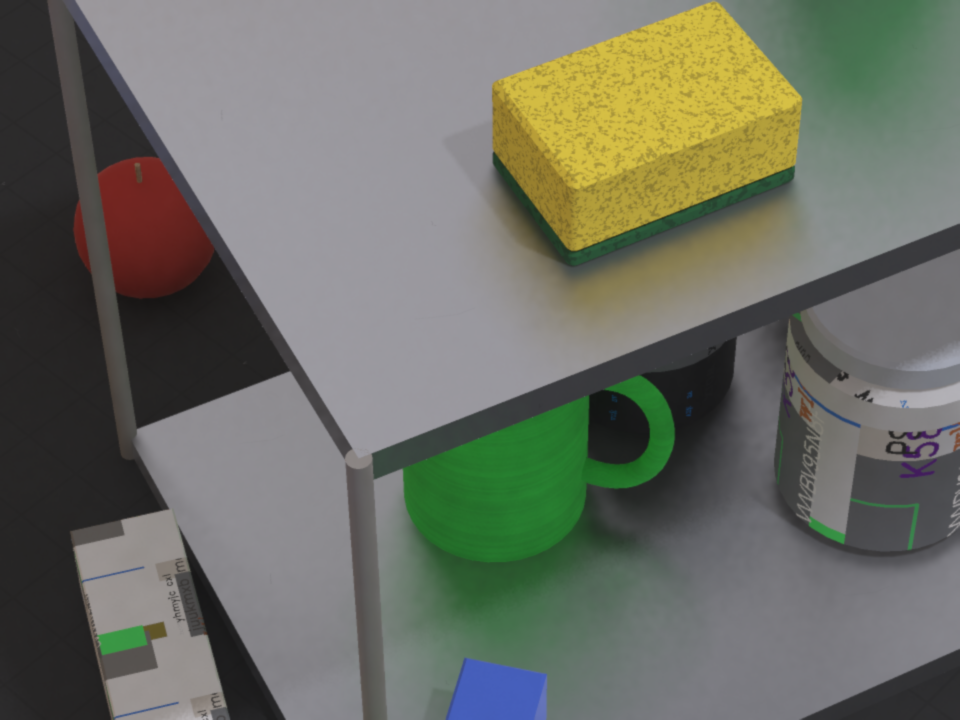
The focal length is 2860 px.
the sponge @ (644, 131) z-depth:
92.5 cm
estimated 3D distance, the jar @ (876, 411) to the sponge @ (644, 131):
24.1 cm
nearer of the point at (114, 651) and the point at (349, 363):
the point at (349, 363)
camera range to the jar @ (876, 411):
112.2 cm
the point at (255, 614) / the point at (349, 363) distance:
28.8 cm
